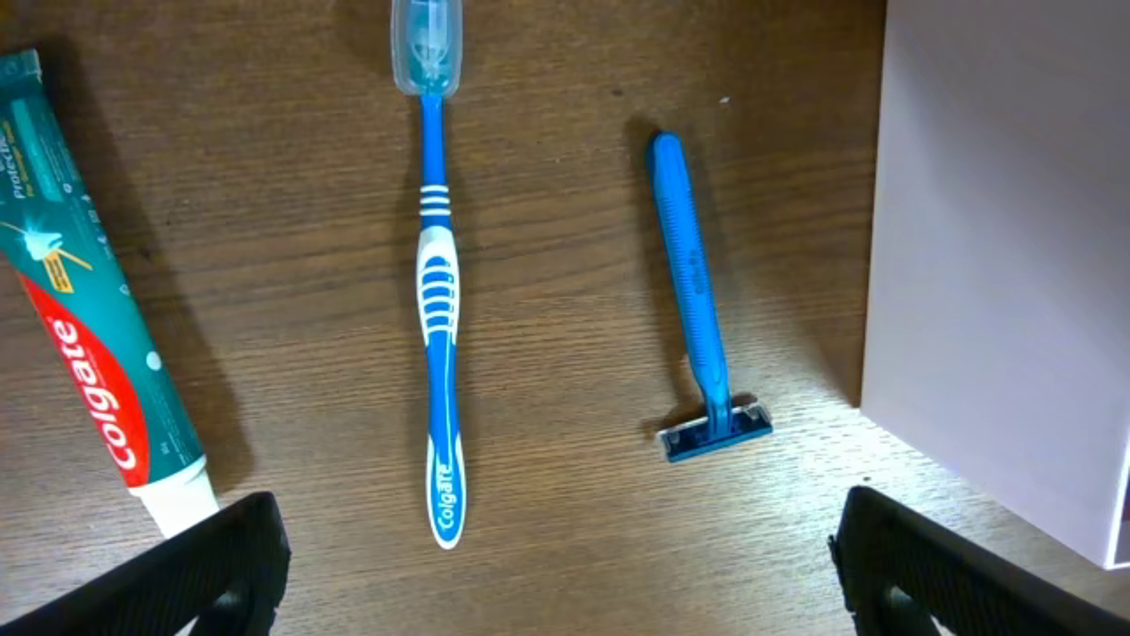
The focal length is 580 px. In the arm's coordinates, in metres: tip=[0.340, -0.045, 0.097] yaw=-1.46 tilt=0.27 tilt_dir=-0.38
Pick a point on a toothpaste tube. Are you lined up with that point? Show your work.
Toothpaste tube: at (53, 237)
Spot straight below the gripper: (524, 348)
Error right in the image ~ -0.130 m
Error up in the image ~ 0.041 m
Image right, in the arm's axes = (cos(yaw), sin(yaw)) = (cos(-1.46), sin(-1.46)) = (0.111, -0.994)
Image up, in the arm's axes = (-sin(yaw), cos(yaw)) = (0.994, 0.111)
Move = error right * image right + error up * image up = -0.130 * (0.111, -0.994) + 0.041 * (0.994, 0.111) = (0.026, 0.134) m
Target = tip + move = (0.340, -0.045) + (0.026, 0.134) = (0.366, 0.089) m
Length of the move = sqrt(0.026**2 + 0.134**2) = 0.136 m
Lined up (within 0.02 m)? 0.136 >= 0.02, so no
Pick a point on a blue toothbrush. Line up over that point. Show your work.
Blue toothbrush: at (417, 76)
Spot straight below the gripper: (524, 348)
Error right in the image ~ -0.030 m
Error up in the image ~ 0.084 m
Image right, in the arm's axes = (cos(yaw), sin(yaw)) = (cos(-1.46), sin(-1.46)) = (0.111, -0.994)
Image up, in the arm's axes = (-sin(yaw), cos(yaw)) = (0.994, 0.111)
Move = error right * image right + error up * image up = -0.030 * (0.111, -0.994) + 0.084 * (0.994, 0.111) = (0.080, 0.039) m
Target = tip + move = (0.340, -0.045) + (0.080, 0.039) = (0.420, -0.006) m
Length of the move = sqrt(0.080**2 + 0.039**2) = 0.089 m
Already lined up (within 0.02 m)? 0.089 >= 0.02, so no
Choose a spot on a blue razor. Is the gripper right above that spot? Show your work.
Blue razor: at (731, 424)
Spot straight below the gripper: (524, 348)
Error right in the image ~ 0.074 m
Error up in the image ~ -0.028 m
Image right, in the arm's axes = (cos(yaw), sin(yaw)) = (cos(-1.46), sin(-1.46)) = (0.111, -0.994)
Image up, in the arm's axes = (-sin(yaw), cos(yaw)) = (0.994, 0.111)
Move = error right * image right + error up * image up = 0.074 * (0.111, -0.994) + (-0.028) * (0.994, 0.111) = (-0.020, -0.077) m
Target = tip + move = (0.340, -0.045) + (-0.020, -0.077) = (0.320, -0.122) m
Length of the move = sqrt((-0.020)**2 + (-0.077)**2) = 0.080 m
Lined up (within 0.02 m)? 0.080 >= 0.02, so no
